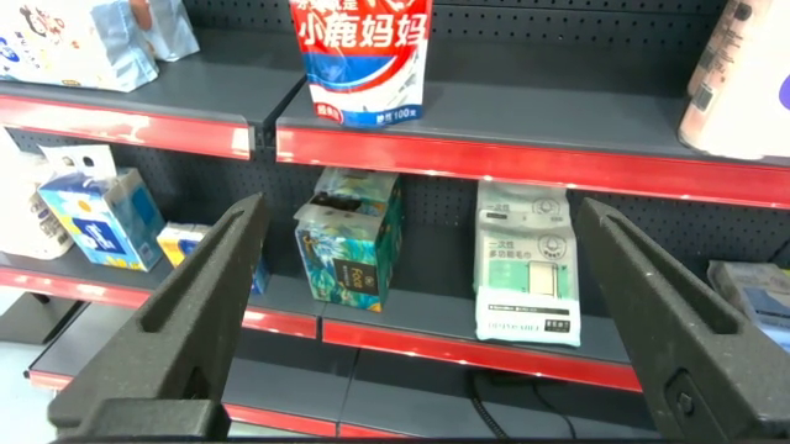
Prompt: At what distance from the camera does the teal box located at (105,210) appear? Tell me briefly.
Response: The distance from the camera to the teal box located at (105,210) is 27.0 in.

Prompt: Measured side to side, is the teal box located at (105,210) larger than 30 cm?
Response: No

